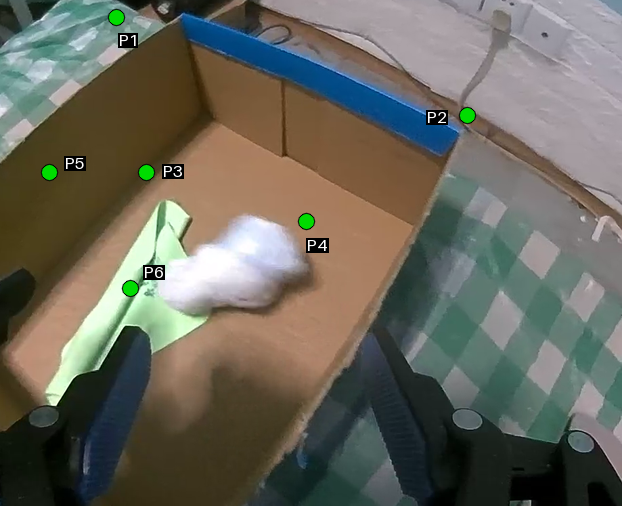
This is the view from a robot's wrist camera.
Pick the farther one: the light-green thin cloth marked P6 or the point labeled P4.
The point labeled P4.
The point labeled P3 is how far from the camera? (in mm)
331 mm.
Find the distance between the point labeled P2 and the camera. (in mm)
845 mm.
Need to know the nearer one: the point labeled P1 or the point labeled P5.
The point labeled P5.
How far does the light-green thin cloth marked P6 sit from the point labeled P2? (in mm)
811 mm.
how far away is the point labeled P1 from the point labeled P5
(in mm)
282 mm.
